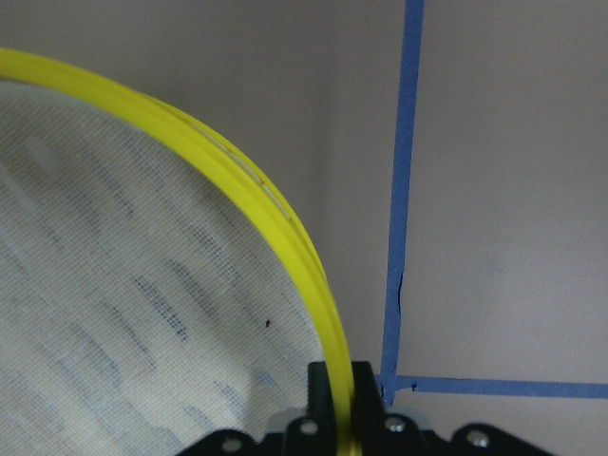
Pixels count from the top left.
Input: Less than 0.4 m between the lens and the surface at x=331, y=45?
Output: yes
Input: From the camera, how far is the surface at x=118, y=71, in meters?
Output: about 0.239 m
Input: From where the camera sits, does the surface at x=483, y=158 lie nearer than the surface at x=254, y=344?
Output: no
